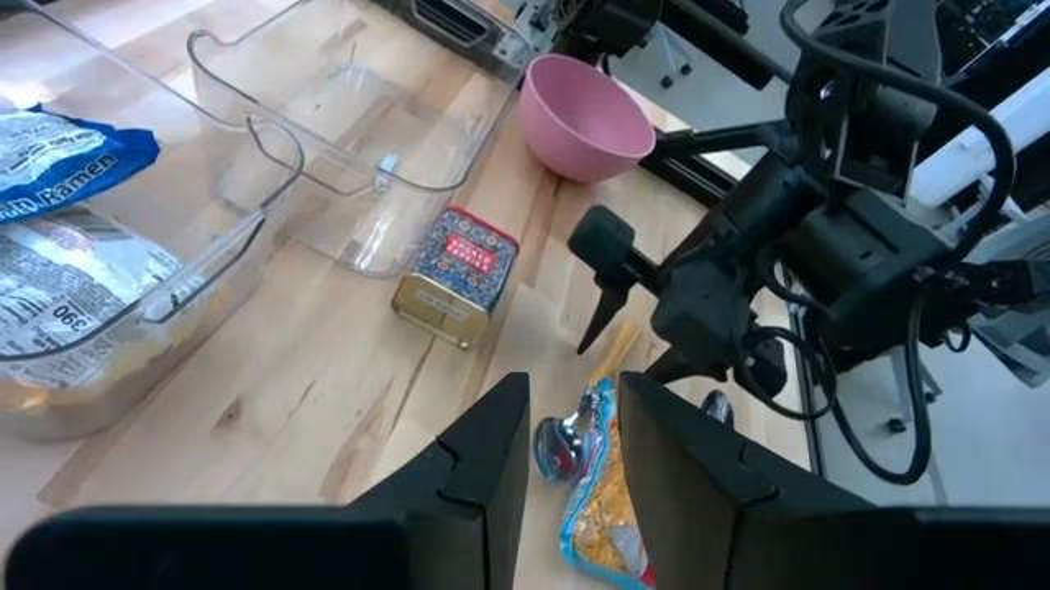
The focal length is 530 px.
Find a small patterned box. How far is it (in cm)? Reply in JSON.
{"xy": [453, 284], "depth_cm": 35.5}
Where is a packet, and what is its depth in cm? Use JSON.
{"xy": [71, 156], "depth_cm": 26.0}
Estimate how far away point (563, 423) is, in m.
0.37
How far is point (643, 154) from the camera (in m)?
0.53
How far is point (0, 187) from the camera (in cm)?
24.5
